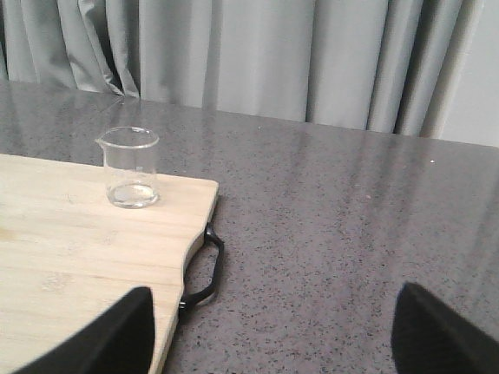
1. How far left or right should I steer the arm to line up with the black handle @ 189,299?
A. left 6cm
B. right 6cm
A
2. Tell me the along-axis distance from the gripper's tips to the black handle @ 189,299.
A. 15cm
B. 22cm
C. 11cm
A
